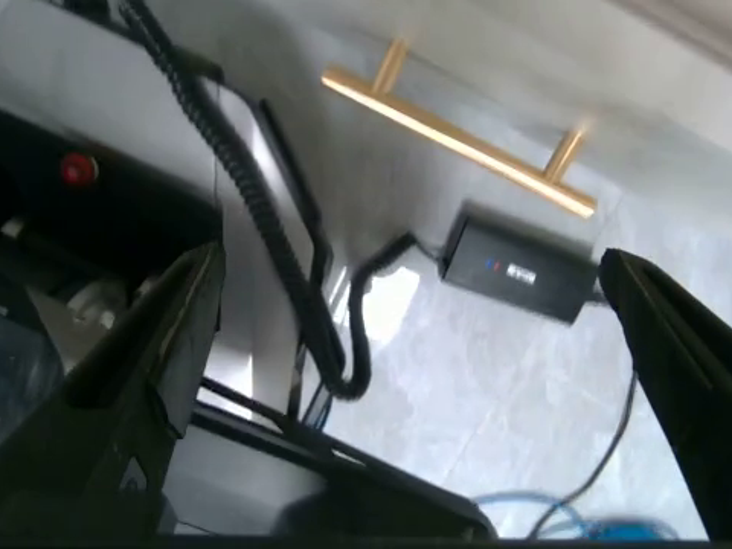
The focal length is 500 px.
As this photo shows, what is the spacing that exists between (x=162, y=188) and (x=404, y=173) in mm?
344

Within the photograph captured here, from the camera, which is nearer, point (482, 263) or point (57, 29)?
point (57, 29)

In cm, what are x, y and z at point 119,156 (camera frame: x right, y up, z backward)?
(-22.8, 10.9, -46.5)

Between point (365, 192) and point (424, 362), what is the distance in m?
0.294

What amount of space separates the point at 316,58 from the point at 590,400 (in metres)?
0.681

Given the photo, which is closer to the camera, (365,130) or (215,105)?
(215,105)

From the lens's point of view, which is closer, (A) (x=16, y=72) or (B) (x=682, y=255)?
(A) (x=16, y=72)

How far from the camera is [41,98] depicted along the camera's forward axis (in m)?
0.449

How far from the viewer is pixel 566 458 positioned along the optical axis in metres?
0.857

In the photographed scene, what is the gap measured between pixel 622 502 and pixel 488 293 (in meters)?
0.509

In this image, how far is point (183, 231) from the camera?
48.9 centimetres

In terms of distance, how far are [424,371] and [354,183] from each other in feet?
1.074

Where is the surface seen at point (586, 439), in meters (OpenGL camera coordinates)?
(0.379, -0.285, -0.841)

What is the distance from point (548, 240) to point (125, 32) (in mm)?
576

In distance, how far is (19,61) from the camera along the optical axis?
1.441 feet

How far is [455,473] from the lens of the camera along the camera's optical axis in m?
0.885

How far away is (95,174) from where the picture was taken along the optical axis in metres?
0.470

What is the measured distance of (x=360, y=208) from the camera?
2.388 ft

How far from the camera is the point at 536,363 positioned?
2.618ft

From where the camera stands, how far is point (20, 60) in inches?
17.27

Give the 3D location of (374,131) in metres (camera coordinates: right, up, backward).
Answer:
(0.012, 0.197, -0.688)
